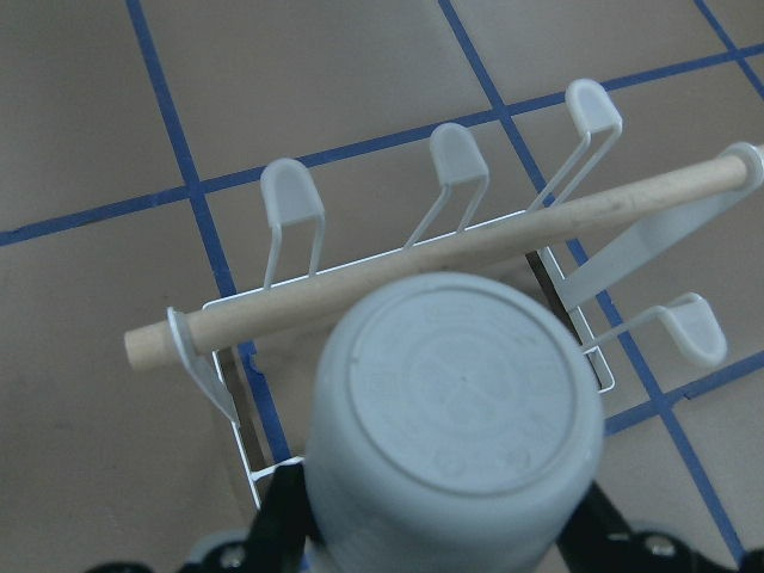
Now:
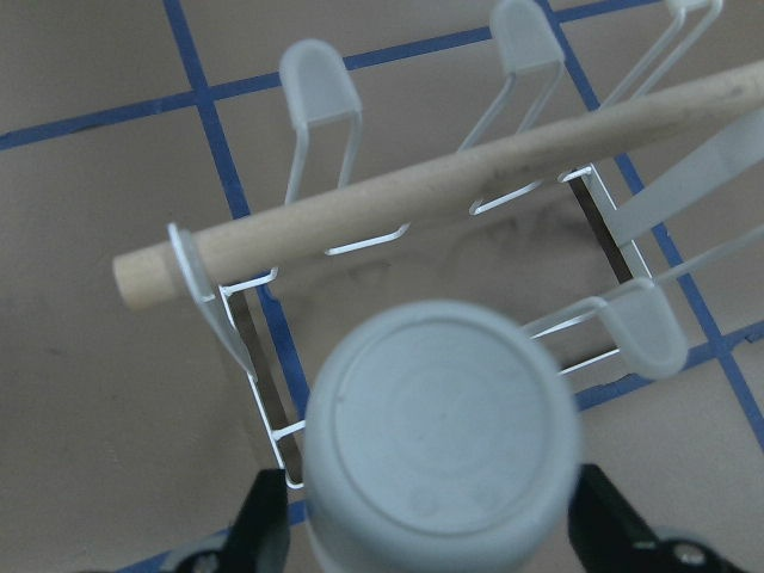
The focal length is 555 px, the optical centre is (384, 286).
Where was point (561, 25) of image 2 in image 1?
[513, 118]
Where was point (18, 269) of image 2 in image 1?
[28, 351]
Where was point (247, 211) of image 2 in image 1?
[234, 292]
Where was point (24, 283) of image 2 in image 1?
[33, 364]
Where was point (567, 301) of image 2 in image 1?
hidden
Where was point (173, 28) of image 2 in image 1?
[168, 130]
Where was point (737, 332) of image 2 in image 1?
[677, 390]
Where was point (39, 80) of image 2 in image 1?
[49, 180]
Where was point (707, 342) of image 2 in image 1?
[649, 399]
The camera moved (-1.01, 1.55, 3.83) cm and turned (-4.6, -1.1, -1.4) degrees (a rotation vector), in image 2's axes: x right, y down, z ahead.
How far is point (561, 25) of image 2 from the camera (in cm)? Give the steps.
Same point in image 1: (513, 118)
Lens distortion: small
With the camera's turn undone = (513, 118) rotated by (4.6, 1.1, 1.4) degrees = (533, 71)
Parallax in y = 71 - 25 = 46 px
Pixels from centre = 71 - 286 = -215 px
Depth = (focal length × move down - pixels from centre × move ahead) / parallax = (555 × 1.55 - (-215) × 3.83) / 46 = (860.25 - (-823.45)) / 46 = 1683.7 / 46 = 36.6 cm
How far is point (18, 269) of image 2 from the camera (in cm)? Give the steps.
Same point in image 1: (28, 351)
Lens distortion: small
With the camera's turn undone = (28, 351) rotated by (4.6, 1.1, 1.4) degrees = (44, 297)
Parallax in y = 297 - 269 = 28 px
Pixels from centre = 297 - 286 = 11 px
Depth = (focal length × move down - pixels from centre × move ahead) / parallax = (555 × 1.55 - 11 × 3.83) / 28 = (860.25 - 42.13) / 28 = 818.12 / 28 = 29.2 cm
